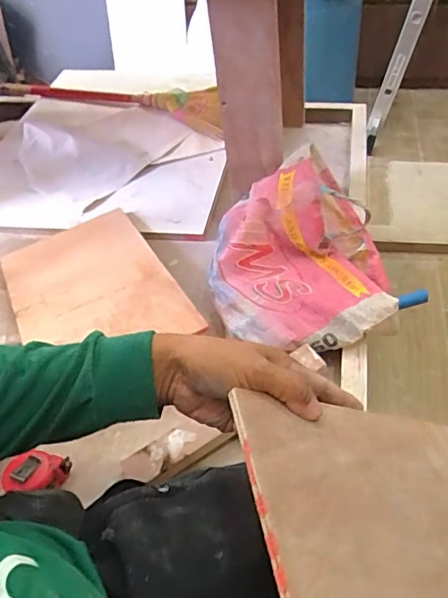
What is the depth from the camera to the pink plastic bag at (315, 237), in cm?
78.7
